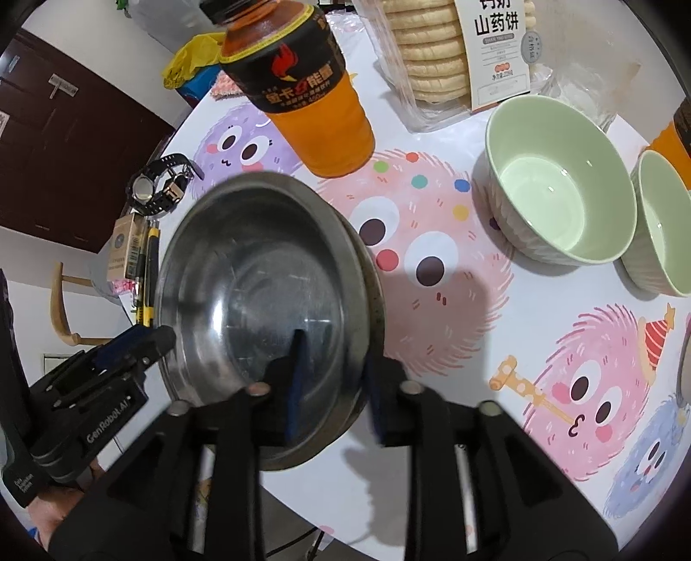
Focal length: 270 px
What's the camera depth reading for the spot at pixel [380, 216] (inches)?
7.6 inches
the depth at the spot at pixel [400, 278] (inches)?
7.1 inches
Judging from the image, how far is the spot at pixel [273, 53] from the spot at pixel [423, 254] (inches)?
6.1 inches
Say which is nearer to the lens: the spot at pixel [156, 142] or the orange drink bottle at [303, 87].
The orange drink bottle at [303, 87]
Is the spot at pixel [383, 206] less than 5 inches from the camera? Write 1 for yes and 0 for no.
0
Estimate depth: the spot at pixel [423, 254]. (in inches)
7.0 inches
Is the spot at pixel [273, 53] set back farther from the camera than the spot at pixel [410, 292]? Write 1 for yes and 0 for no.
0
